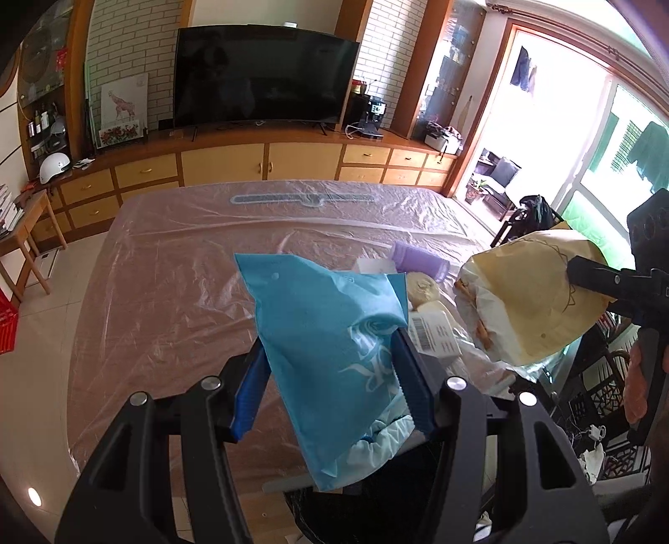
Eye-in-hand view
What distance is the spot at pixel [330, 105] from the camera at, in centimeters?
The depth is 161.7 centimeters.
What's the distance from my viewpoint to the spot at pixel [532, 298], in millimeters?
Approximately 126 millimeters.
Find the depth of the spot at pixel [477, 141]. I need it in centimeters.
The spot at pixel [477, 141] sits about 211.9 centimeters away.
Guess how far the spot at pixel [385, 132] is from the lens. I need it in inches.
Looks like 85.3 inches.
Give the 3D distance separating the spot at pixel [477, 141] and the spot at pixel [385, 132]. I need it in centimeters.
My estimate is 101.6 centimeters.
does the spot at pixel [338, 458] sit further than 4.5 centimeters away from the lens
yes
